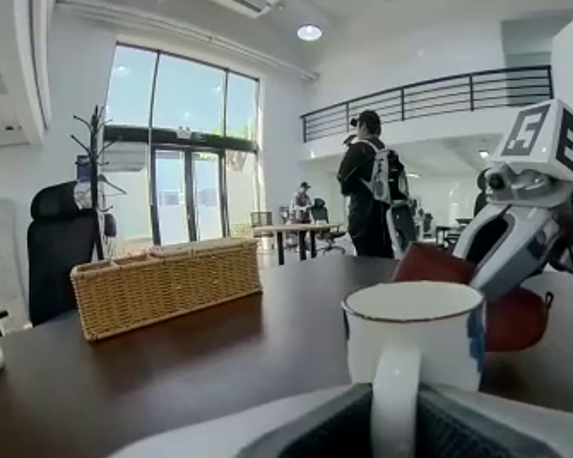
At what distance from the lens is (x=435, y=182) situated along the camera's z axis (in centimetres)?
463.3

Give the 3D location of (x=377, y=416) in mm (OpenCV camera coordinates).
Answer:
(30, 74, 82)

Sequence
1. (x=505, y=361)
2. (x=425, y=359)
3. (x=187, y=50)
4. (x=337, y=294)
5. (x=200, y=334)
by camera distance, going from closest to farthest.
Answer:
(x=425, y=359), (x=505, y=361), (x=200, y=334), (x=337, y=294), (x=187, y=50)

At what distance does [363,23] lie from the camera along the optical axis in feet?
15.76

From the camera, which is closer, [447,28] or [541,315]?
[541,315]

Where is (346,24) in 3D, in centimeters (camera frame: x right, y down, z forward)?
(100.8, -477.8, 512.0)

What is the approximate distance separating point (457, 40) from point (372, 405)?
18.729 ft

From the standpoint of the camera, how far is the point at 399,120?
4.58 m

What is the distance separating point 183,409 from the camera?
0.19 meters

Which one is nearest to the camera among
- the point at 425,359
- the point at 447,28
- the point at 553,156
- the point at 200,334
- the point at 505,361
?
the point at 425,359

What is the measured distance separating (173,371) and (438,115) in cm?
517.7

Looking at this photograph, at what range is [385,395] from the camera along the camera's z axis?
8.3cm

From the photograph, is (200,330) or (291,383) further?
(200,330)

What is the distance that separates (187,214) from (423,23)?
6.07m

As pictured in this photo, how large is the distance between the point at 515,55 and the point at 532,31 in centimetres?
57.9

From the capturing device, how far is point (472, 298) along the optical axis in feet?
0.30

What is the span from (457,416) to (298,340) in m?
0.25

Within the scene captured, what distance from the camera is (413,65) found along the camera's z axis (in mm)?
4193

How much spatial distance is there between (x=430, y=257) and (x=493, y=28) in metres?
5.60

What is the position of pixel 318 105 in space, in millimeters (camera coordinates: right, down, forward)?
(655, -3071, 6142)

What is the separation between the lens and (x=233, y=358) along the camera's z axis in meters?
0.27

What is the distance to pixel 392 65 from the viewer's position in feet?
14.84
